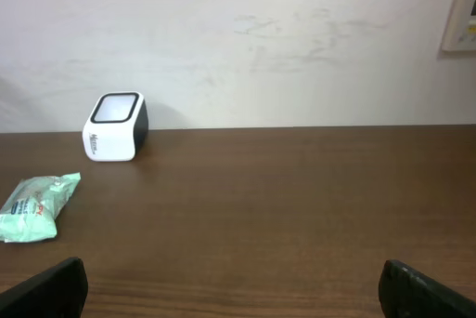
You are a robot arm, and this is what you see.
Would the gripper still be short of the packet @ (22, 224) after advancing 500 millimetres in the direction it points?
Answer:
No
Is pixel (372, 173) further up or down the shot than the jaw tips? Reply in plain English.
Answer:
Pixel (372, 173) is further up in the shot.
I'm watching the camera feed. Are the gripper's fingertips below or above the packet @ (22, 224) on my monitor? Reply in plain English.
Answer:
In the 2D image, the gripper's fingertips are below the packet @ (22, 224).
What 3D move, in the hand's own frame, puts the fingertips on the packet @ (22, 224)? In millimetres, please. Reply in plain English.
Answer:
In the gripper frame, the offset from the fingertips to the packet @ (22, 224) is 241 millimetres left, 134 millimetres down and 210 millimetres forward.
